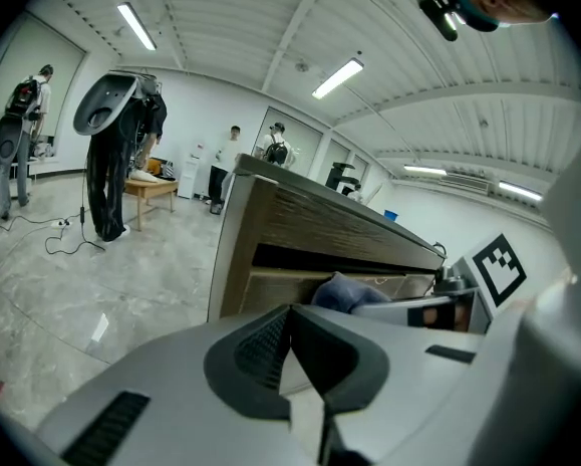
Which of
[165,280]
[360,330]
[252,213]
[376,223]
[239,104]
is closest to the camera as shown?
[360,330]

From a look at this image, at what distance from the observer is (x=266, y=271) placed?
0.472ft

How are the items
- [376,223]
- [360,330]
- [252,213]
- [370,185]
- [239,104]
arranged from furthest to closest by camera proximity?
[370,185], [239,104], [376,223], [252,213], [360,330]

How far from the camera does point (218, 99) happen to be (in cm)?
245.2

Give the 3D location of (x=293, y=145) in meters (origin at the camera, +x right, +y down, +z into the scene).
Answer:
(0.086, -2.225, 3.520)

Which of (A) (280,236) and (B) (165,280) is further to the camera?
(B) (165,280)

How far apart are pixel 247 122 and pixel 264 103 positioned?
610mm

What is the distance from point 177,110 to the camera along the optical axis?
220.6 cm

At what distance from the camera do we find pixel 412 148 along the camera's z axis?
2845 mm

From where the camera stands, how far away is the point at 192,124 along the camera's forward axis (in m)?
2.454

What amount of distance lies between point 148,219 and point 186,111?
103.27 inches

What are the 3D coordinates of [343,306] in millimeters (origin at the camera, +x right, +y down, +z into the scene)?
(58, 80, 151)

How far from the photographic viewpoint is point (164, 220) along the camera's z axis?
5.067 feet

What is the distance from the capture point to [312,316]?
0.281 feet

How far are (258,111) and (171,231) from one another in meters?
3.191

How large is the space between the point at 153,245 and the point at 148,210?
1030mm

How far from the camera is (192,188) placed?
275.4 cm

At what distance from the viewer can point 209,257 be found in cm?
124.4

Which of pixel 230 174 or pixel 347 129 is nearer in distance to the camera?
pixel 230 174

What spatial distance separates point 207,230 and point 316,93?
281.3 centimetres

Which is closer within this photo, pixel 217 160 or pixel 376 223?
pixel 376 223

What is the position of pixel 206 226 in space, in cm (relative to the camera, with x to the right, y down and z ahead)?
(-112.3, -8.7, 186.0)

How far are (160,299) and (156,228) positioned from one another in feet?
3.484
